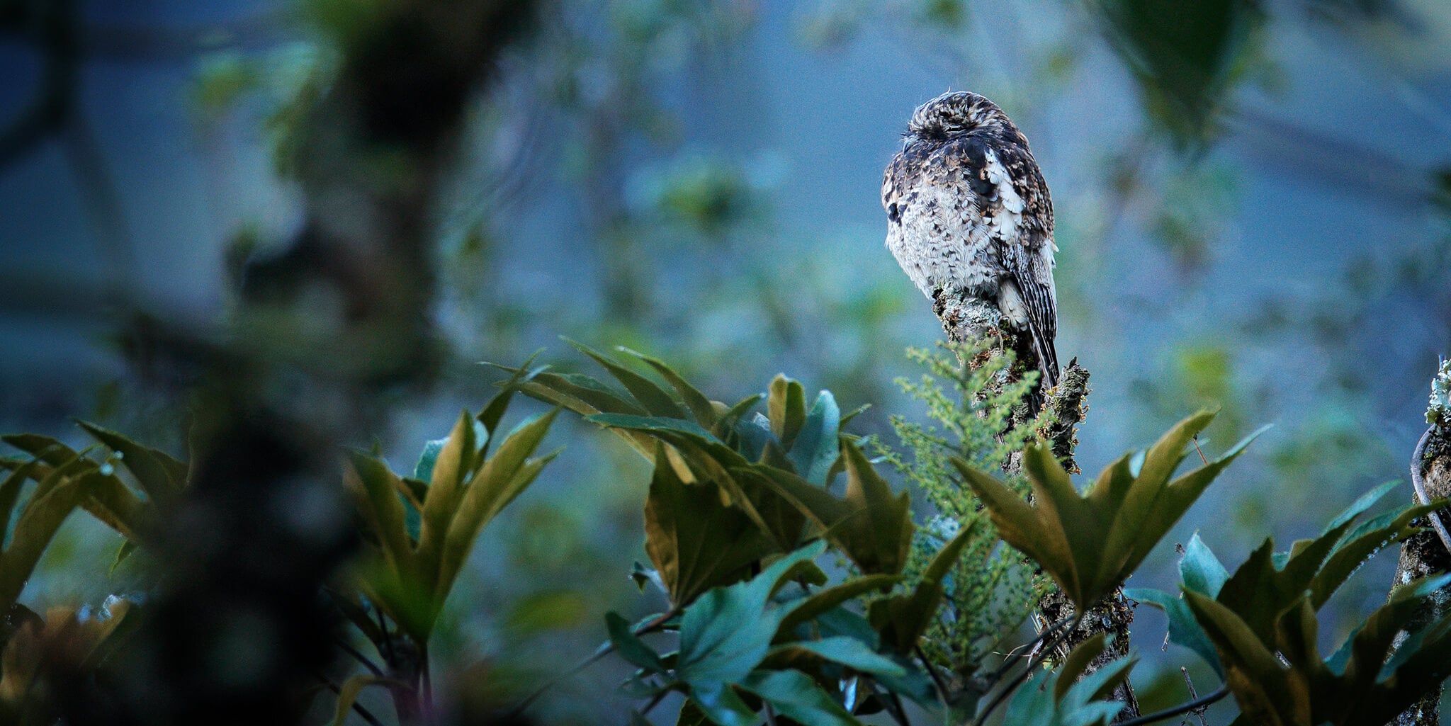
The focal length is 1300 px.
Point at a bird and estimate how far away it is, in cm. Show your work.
Position in the image: (975, 217)
Endpoints: (926, 103), (1048, 388)
Size in the image = sqrt((1048 - 926)^2 + (388 - 103)^2) = 310 px
Actual size ≈ 34.0 cm
Distance from the camera = focal length * actual size / size in the image = 1300 * 34.0 / 310 = 142.6 cm
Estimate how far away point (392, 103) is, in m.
0.336
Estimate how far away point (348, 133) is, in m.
0.339
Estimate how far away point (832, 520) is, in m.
0.526
